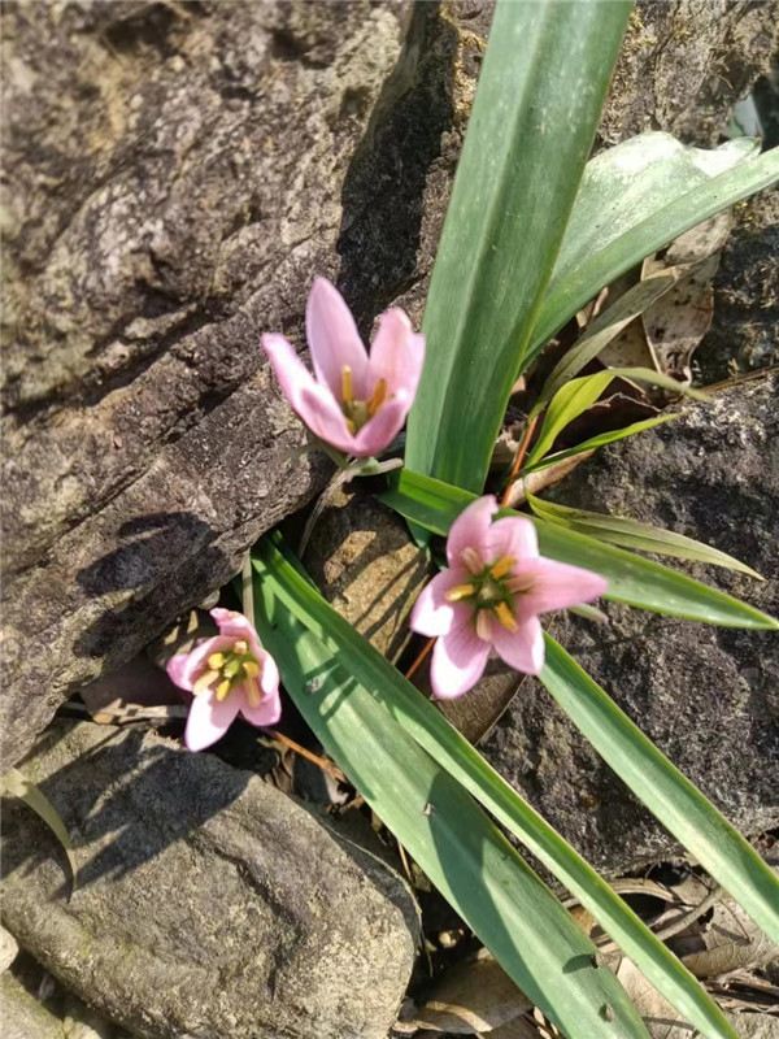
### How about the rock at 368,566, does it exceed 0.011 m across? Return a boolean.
True

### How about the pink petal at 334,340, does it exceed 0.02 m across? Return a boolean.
False

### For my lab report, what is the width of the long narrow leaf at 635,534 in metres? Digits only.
0.005

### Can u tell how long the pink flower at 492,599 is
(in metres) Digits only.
0.035

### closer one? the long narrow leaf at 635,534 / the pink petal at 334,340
pink petal

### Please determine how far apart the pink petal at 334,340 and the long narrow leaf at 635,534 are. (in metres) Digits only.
0.084

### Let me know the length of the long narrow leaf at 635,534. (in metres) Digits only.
0.053

